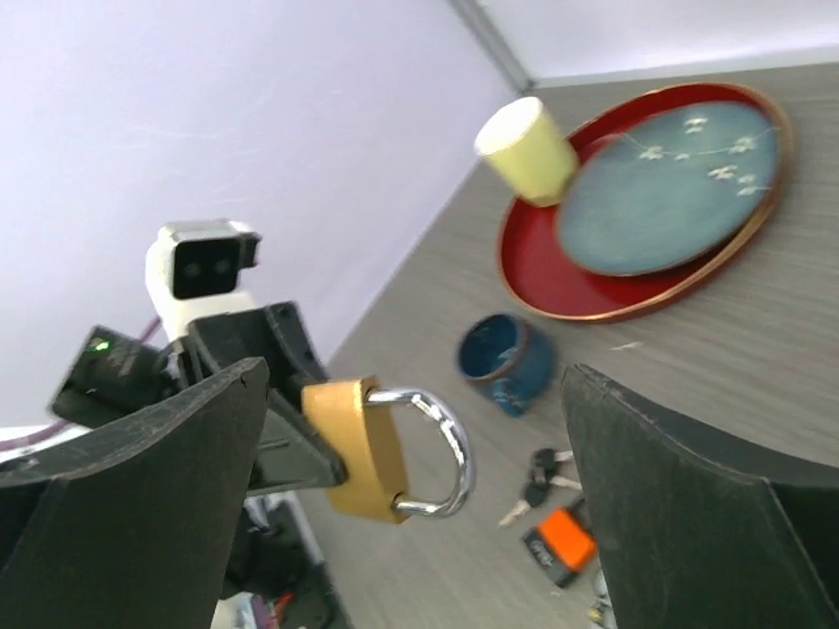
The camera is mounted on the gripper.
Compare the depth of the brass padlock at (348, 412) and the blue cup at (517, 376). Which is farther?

The blue cup is farther.

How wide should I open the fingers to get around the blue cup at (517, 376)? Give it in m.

Looks like 0.092 m.

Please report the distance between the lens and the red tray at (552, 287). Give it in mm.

Roughly 555 mm from the viewpoint.

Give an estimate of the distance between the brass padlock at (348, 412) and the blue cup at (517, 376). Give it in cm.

About 26.6 cm apart.

